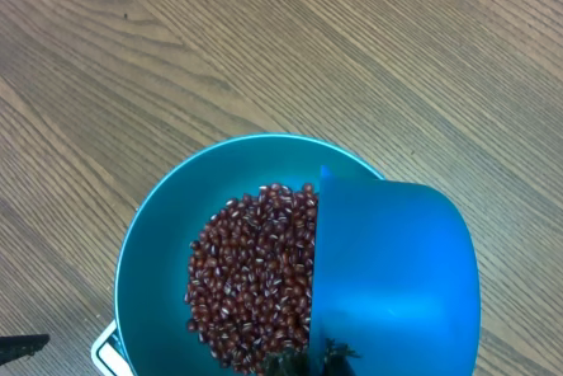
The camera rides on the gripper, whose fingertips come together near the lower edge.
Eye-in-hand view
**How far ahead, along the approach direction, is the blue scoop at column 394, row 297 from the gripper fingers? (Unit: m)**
0.006 metres or so.

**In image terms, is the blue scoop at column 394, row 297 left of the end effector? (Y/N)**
N

